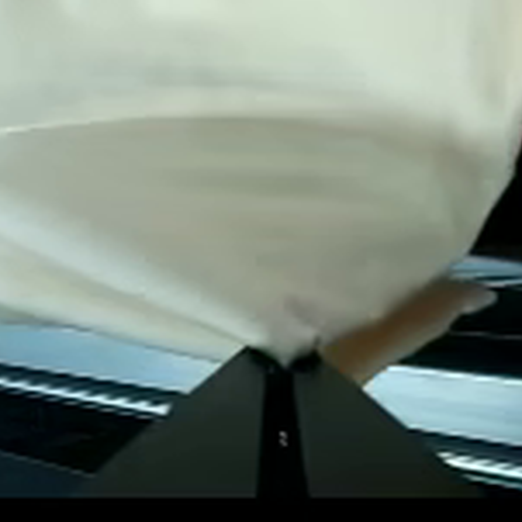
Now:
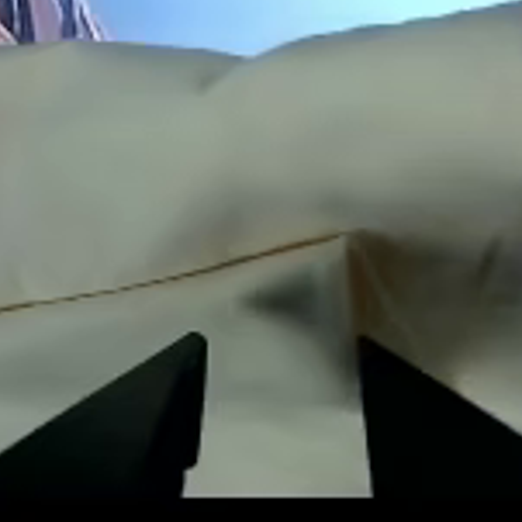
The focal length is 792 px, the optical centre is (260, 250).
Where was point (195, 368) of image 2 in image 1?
on the gripper
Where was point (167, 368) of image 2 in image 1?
on the gripper
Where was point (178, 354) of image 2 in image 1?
on the gripper
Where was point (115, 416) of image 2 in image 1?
on the gripper
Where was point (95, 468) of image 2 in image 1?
on the gripper
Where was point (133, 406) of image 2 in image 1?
on the gripper
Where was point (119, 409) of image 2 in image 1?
on the gripper
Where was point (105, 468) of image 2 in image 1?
on the gripper
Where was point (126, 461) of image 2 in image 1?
on the gripper
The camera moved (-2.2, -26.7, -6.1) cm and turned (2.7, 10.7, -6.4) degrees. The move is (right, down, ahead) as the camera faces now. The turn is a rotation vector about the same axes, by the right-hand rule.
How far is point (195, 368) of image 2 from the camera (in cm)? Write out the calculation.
In image 1: it moves with the camera, so can't triangulate
Depth by eye: about 15.0 cm
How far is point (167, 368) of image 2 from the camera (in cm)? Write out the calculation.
In image 1: it moves with the camera, so can't triangulate
Depth by eye: about 14.4 cm
